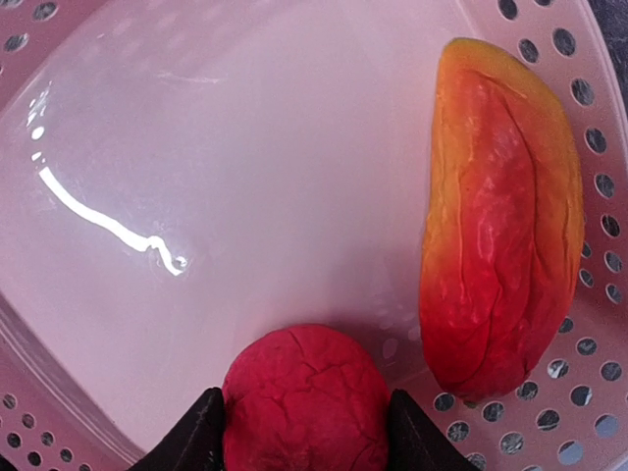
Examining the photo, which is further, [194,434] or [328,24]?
[328,24]

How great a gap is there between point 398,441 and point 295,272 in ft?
0.211

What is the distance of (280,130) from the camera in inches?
3.94

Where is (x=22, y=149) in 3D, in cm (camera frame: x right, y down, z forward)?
(-11.1, -3.4, 9.7)

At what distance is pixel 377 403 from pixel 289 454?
2.8cm

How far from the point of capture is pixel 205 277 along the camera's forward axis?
4.53 inches

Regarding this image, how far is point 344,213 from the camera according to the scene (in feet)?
0.359

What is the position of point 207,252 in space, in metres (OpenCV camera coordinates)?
(-0.033, 0.006, 0.112)

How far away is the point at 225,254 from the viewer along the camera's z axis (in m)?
0.113

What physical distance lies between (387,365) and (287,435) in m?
0.069

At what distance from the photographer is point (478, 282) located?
76 mm

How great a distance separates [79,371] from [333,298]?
130 millimetres

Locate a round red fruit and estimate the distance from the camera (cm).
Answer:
[307,397], 8.1 cm

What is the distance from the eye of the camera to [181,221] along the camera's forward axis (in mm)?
108

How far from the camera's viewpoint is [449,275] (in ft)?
0.269

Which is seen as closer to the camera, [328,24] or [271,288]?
[328,24]

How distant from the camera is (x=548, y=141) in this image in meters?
0.065
